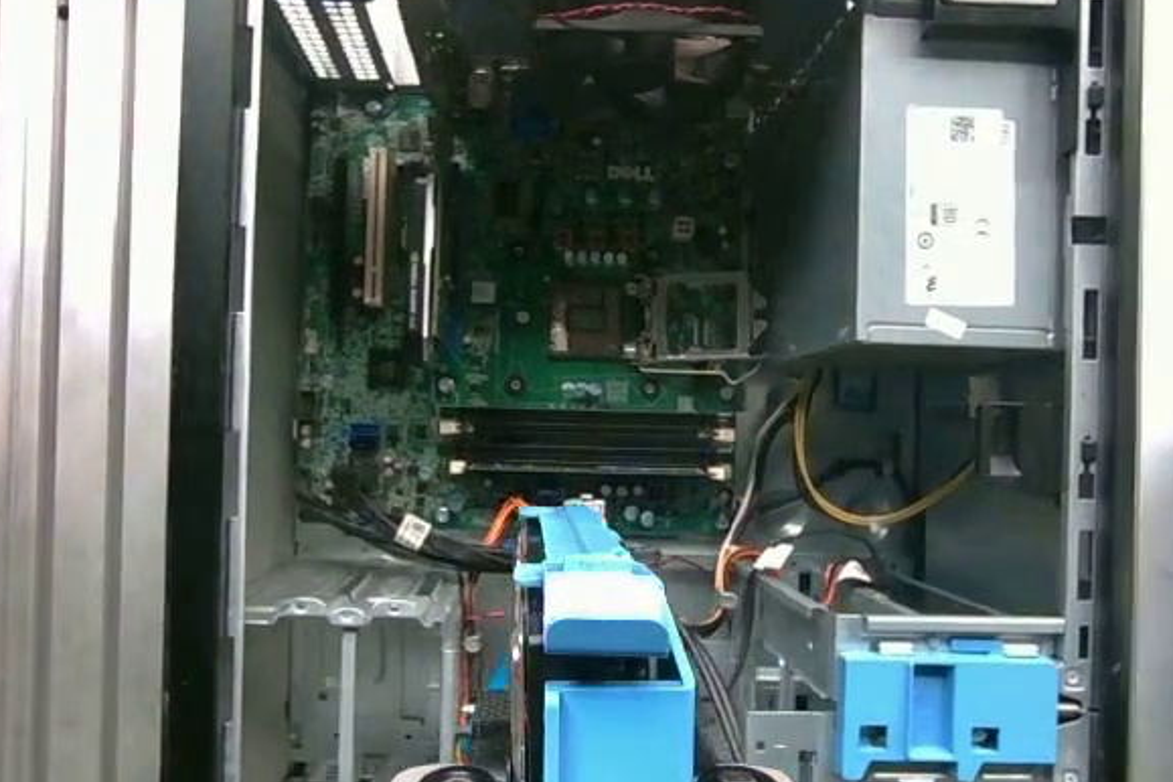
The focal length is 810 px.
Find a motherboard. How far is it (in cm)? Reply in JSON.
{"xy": [533, 306], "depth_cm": 45.1}
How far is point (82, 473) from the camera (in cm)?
46.2
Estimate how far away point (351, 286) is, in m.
0.446
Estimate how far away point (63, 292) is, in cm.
46.4
